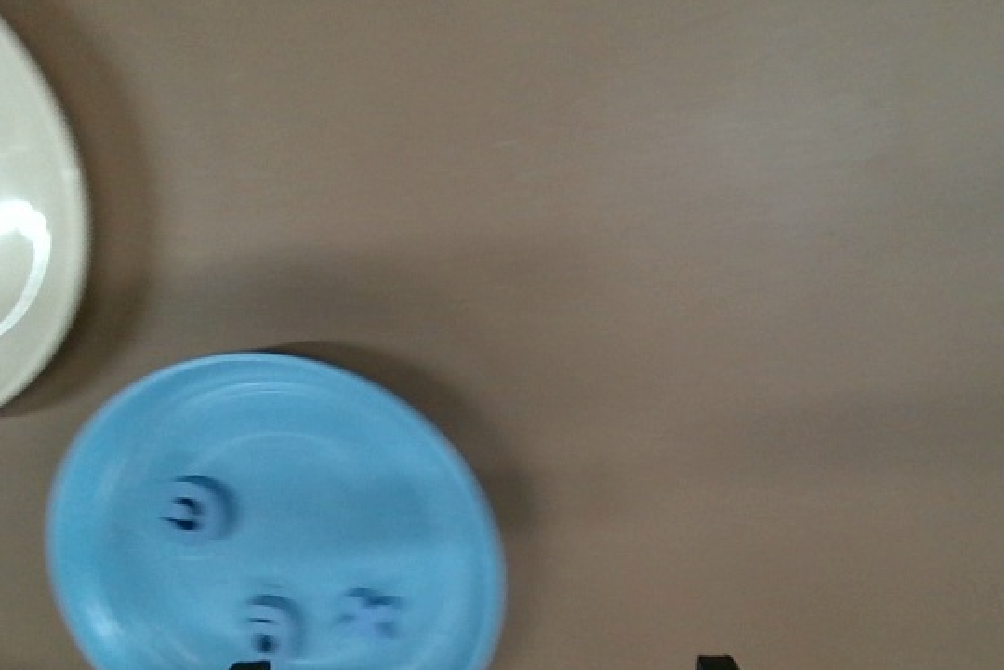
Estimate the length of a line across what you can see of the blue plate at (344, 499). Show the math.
Real size ≈ 20.0 cm
Opposite edges: (54, 484), (499, 630)
Apparent size = √((499 − 54)² + (630 − 484)²) = 468 px
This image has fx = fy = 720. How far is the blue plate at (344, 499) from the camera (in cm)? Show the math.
Distance from the camera = focal length × real size ÷ apparent size = 720 × 20.0 ÷ 468 = 30.8 cm
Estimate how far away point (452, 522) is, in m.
0.318
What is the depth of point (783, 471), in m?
0.317
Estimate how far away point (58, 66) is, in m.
0.285
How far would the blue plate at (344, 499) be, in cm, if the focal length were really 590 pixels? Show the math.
Distance from the camera = focal length × real size ÷ apparent size = 590 × 20.0 ÷ 468 = 25.2 cm
